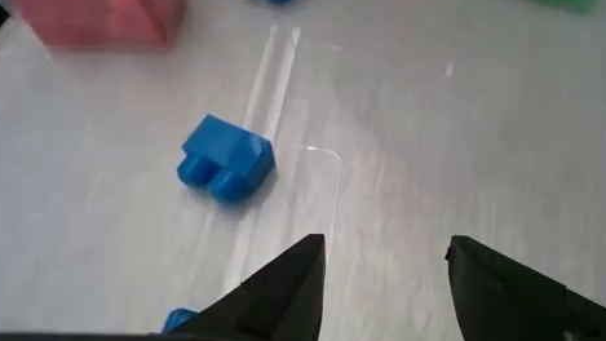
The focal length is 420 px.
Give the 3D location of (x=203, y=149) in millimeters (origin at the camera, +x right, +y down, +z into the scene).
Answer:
(-80, -17, 347)

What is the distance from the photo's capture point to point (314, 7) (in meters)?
0.480

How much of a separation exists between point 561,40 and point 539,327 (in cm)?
47.4

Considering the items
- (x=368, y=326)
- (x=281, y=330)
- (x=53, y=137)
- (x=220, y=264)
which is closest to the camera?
(x=281, y=330)

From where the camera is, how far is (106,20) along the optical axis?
42.5 cm

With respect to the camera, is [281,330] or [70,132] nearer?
[281,330]

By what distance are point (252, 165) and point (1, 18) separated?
14.60 inches

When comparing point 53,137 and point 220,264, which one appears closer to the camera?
point 220,264

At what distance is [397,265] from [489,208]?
0.094 m

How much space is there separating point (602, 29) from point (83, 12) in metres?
0.541

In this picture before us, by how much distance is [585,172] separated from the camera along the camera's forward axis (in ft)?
1.143

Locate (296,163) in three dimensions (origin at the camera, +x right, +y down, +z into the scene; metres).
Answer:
(-0.005, -0.006, 0.372)

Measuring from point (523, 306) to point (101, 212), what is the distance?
14.16 inches

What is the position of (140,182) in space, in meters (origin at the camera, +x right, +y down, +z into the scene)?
(-0.140, 0.011, 0.373)

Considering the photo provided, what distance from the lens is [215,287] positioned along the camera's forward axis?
1.050 feet

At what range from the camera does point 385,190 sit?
1.155 feet

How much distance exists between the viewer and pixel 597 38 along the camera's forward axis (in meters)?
0.432

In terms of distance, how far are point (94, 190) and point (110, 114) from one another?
83mm

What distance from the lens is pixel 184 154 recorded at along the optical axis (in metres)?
0.386

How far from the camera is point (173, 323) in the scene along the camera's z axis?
0.920 feet

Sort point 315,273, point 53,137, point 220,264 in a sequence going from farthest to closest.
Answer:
point 53,137
point 220,264
point 315,273

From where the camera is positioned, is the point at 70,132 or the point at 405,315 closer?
the point at 405,315

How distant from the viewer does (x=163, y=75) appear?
437 mm
